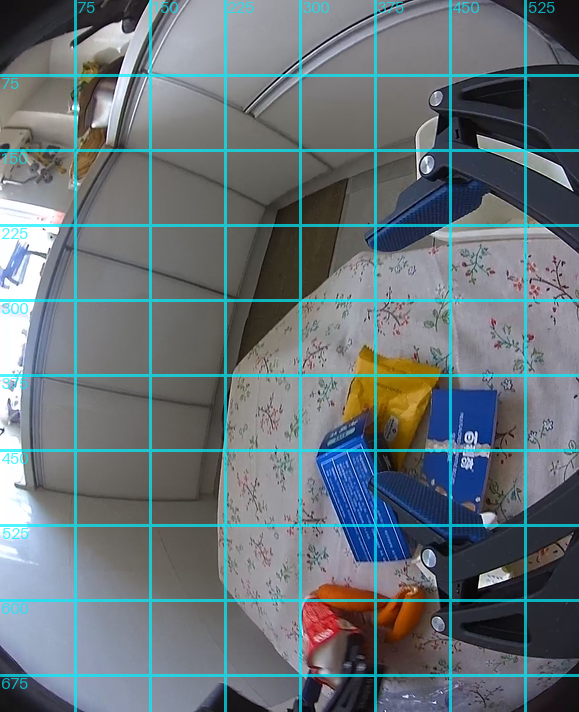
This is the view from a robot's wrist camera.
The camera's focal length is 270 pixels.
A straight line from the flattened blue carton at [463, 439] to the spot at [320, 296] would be 12.2 inches long.
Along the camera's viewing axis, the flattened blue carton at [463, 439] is 6.5 inches out.
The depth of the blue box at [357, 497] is 7.7 inches.
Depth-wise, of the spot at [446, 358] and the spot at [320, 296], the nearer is the spot at [446, 358].
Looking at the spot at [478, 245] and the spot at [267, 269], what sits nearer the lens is the spot at [478, 245].
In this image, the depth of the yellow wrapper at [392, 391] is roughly 8.7 inches.
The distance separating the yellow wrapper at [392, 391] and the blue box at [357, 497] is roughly 3.7 inches.
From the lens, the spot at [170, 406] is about 33.6 inches away.
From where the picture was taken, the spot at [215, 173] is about 30.2 inches away.
